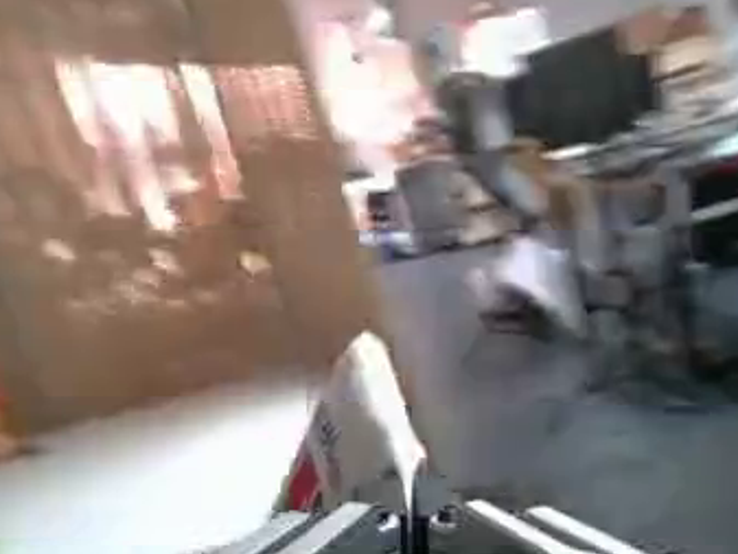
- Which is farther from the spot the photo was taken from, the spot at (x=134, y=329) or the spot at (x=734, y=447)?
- The spot at (x=134, y=329)
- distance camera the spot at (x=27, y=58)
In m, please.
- 1.3m
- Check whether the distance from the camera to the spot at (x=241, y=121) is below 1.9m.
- Yes
